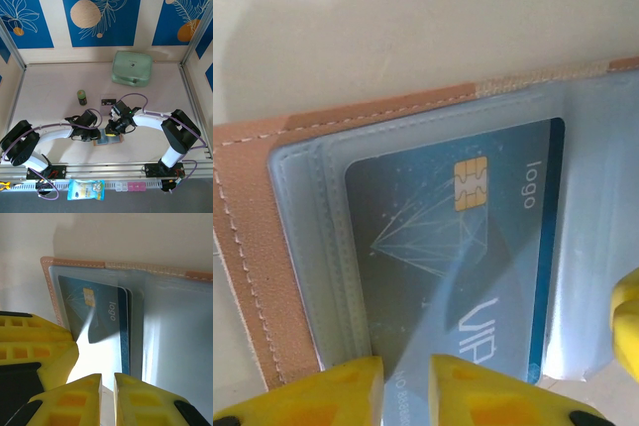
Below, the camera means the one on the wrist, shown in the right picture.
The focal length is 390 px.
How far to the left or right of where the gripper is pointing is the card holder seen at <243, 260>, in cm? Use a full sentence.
Measured left/right from the fingertips, the card holder seen at <243, 260> sits 3.1 centimetres to the left.
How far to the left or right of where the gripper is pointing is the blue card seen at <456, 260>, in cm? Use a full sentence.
Measured left/right from the fingertips, the blue card seen at <456, 260> sits 1.2 centimetres to the right.
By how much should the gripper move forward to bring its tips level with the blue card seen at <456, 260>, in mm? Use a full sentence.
Measured along the approach axis, the fingertips are short of the blue card seen at <456, 260> by 10 millimetres.
